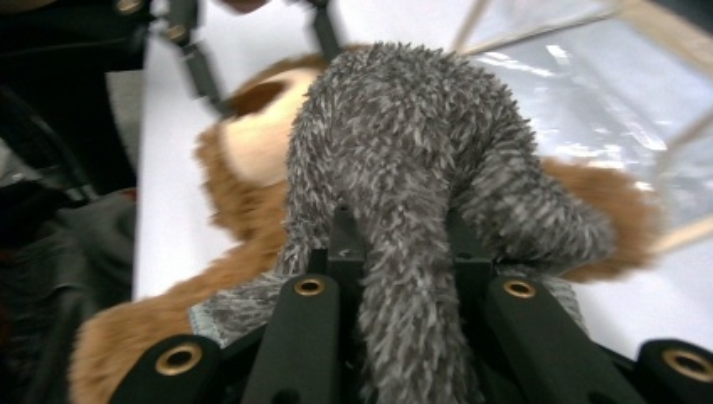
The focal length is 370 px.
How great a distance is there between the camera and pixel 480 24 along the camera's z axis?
393mm

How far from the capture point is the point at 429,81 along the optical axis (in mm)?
107

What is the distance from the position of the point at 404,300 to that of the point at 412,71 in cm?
7.4

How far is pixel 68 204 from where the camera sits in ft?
1.24

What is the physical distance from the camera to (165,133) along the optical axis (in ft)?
1.07

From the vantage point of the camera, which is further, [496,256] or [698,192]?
[698,192]

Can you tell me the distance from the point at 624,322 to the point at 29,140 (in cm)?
150.7

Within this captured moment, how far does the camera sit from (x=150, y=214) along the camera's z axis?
0.28 meters

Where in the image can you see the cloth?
(404, 127)

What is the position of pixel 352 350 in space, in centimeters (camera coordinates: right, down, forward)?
(-0.1, 2.8, 7.0)

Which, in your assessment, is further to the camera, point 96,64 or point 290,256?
point 96,64

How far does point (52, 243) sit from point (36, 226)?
2.7 centimetres

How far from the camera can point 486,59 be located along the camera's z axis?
0.36 metres

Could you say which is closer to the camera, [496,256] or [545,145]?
[496,256]

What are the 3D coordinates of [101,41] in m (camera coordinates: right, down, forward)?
(-0.260, -0.164, 0.370)

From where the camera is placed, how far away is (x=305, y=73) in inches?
8.03

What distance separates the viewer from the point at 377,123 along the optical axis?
0.09m

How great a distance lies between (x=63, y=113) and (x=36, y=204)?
14.1 centimetres
